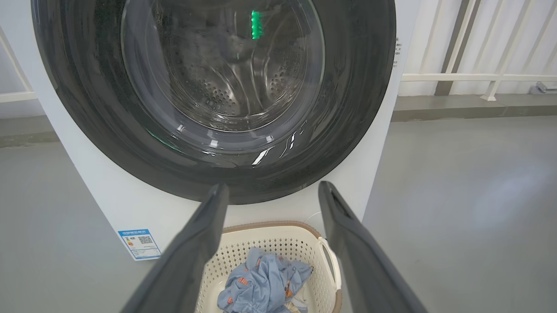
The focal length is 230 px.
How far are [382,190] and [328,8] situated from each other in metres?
0.65

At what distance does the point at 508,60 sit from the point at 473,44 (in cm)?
24.0

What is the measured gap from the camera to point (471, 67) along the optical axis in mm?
1345

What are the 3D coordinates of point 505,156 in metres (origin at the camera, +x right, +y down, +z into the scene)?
(0.990, 0.002, 0.950)

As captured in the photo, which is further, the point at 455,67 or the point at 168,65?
the point at 455,67

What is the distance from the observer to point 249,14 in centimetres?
32.7

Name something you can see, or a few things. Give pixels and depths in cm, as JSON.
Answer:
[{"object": "white railing", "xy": [492, 76], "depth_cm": 132.1}, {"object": "door", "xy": [359, 104], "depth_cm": 35.4}, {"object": "basket", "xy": [271, 244], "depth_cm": 52.0}]

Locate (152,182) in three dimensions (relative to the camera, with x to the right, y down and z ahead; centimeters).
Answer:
(-21.6, 4.6, 39.6)

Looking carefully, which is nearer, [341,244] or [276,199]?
[341,244]

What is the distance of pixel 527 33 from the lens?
1.19 metres

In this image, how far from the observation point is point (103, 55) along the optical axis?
1.000ft

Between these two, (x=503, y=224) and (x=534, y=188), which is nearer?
(x=503, y=224)

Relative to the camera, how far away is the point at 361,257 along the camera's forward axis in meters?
0.07

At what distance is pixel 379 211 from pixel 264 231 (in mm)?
392

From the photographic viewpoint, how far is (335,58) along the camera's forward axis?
331mm

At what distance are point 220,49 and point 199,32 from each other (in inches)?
1.51

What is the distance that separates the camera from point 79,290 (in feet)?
1.66

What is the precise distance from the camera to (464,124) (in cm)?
123.8
